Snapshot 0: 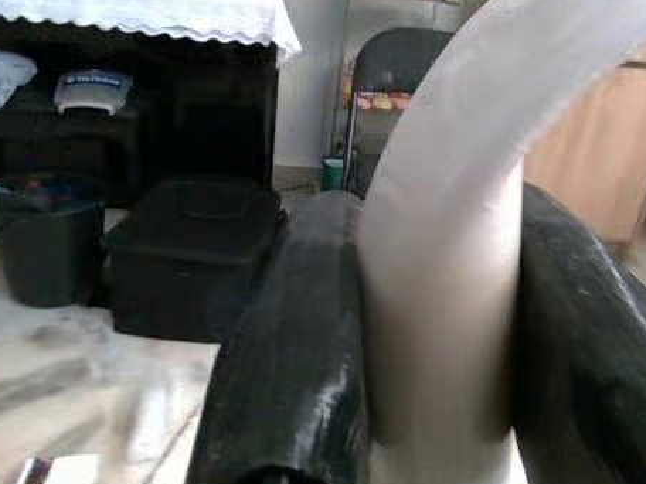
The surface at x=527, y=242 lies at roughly 0.066 m from the camera.
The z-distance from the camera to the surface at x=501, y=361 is 0.068 m.
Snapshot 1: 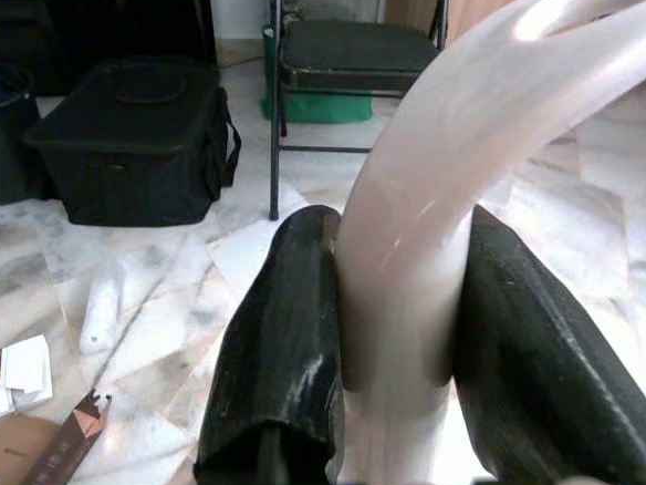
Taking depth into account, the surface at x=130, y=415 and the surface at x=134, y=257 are 0.364 m apart.
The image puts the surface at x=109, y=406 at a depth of 0.776 m.
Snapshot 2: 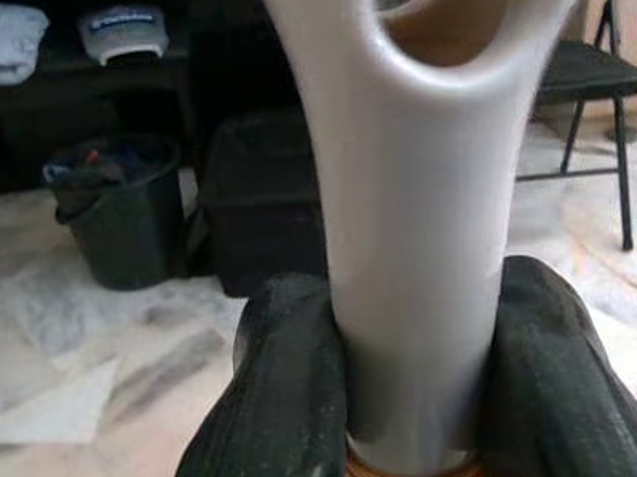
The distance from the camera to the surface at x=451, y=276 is 0.070 m.
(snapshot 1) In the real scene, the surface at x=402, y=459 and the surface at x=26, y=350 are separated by 0.934 m, point to point.
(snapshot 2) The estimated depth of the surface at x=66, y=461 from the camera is 1.025 m.
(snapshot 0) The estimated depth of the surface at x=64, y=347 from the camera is 1.248 m.
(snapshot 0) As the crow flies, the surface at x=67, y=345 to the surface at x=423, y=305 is 1.330 m.
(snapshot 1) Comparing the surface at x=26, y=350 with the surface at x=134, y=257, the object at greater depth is the surface at x=134, y=257.
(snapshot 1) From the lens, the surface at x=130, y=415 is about 0.767 m away.
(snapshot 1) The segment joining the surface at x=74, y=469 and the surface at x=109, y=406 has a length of 0.105 m.
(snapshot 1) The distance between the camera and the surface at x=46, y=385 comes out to 0.784 m.
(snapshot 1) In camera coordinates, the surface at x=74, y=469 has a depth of 0.695 m.
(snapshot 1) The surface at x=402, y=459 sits 0.089 m from the camera.
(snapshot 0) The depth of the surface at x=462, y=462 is 0.073 m.
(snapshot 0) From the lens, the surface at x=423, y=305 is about 0.065 m away.
